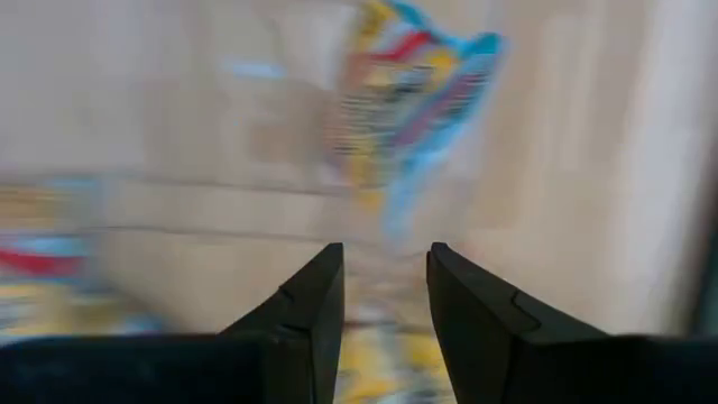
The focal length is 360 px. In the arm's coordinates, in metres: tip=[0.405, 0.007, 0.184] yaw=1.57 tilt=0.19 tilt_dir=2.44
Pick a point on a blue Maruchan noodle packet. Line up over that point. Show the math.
Blue Maruchan noodle packet: at (420, 73)
Spot straight below the gripper: (344, 175)
Offset right in the picture ≈ 0.060 m
Offset up in the picture ≈ 0.080 m
Picture right, in the arm's axes = (cos(yaw), sin(yaw)) = (cos(1.57), sin(1.57)) = (0.001, 1.000)
Picture up, in the arm's axes = (-sin(yaw), cos(yaw)) = (-1.000, 0.001)
Move = offset right · picture right + offset up · picture up = 0.060 · (0.001, 1.000) + 0.080 · (-1.000, 0.001) = (-0.080, 0.060) m
Goal = tip + move = (0.405, 0.007) + (-0.080, 0.060) = (0.325, 0.067) m
Distance to move = √((-0.080)² + 0.060²) = 0.100 m
Already lined up (within 0.02 m)? 0.100 ≥ 0.02, so no
